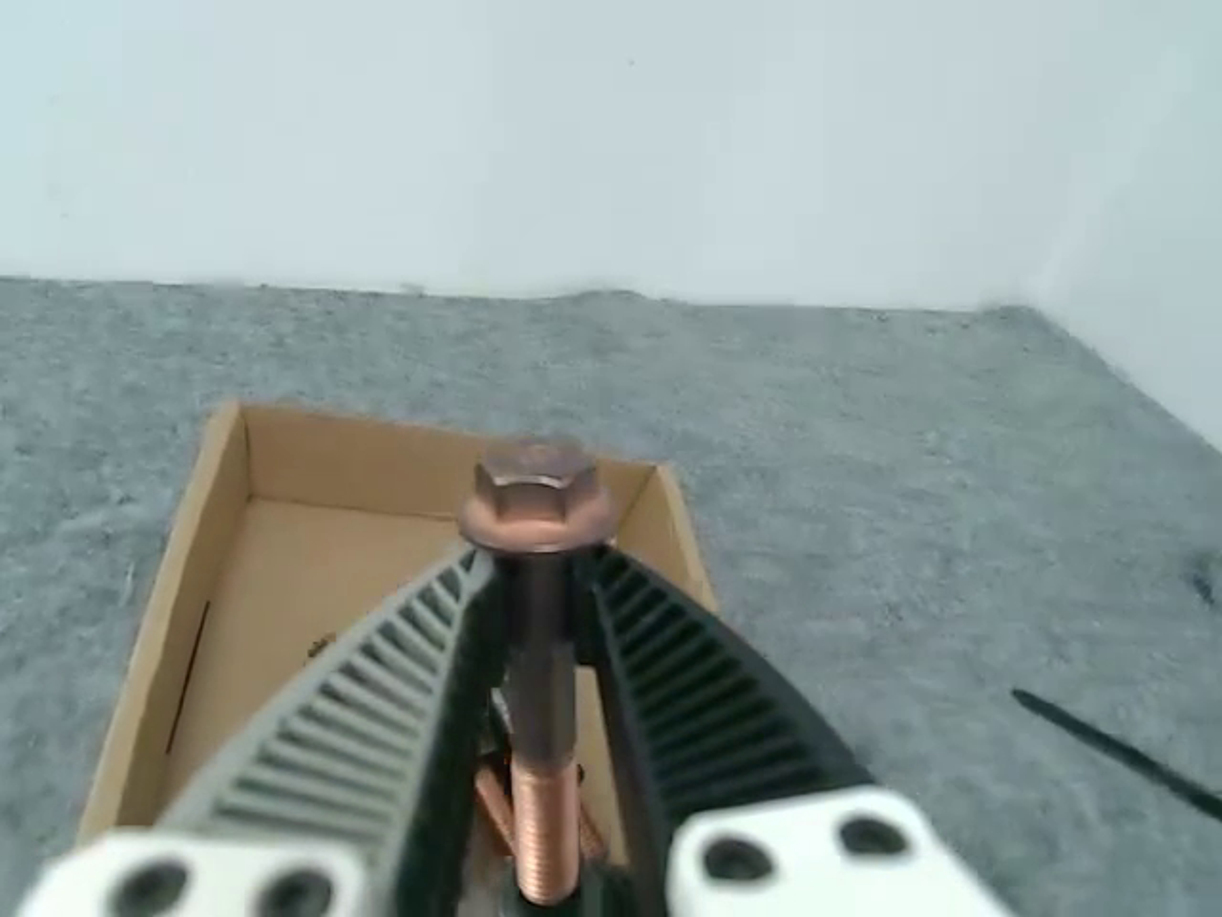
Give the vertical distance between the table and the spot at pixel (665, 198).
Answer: 60 mm
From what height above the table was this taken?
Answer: 227 mm
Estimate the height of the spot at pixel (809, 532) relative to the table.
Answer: 0 mm
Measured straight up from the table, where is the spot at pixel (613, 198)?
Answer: 57 mm
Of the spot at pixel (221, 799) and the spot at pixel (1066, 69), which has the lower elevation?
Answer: the spot at pixel (221, 799)
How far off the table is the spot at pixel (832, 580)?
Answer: 0 mm
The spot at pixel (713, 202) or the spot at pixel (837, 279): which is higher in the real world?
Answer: the spot at pixel (713, 202)
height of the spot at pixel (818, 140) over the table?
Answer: 102 mm
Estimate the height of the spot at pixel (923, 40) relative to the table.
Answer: 164 mm
